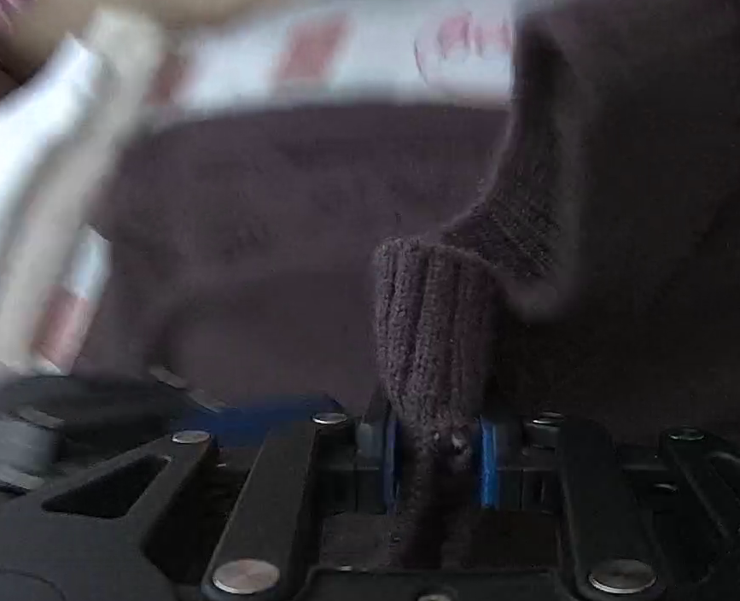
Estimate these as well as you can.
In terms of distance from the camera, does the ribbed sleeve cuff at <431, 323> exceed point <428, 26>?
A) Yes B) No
B) No

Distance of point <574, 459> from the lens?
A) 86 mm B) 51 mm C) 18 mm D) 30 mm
A) 86 mm

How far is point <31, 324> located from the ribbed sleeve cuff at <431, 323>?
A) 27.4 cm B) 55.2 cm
B) 55.2 cm

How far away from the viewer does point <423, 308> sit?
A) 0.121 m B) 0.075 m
A) 0.121 m

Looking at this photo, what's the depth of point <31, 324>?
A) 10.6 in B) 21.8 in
B) 21.8 in

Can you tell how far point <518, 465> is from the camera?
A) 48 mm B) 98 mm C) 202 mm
B) 98 mm

